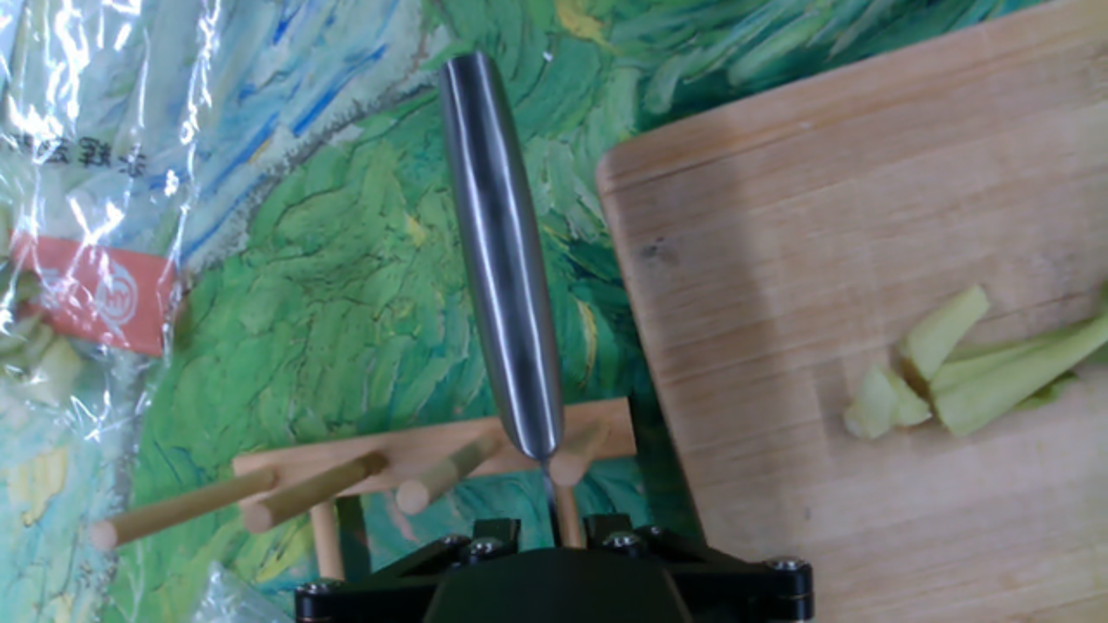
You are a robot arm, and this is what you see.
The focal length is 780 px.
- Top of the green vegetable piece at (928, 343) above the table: 0.020 m
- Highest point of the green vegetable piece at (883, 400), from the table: 0.024 m
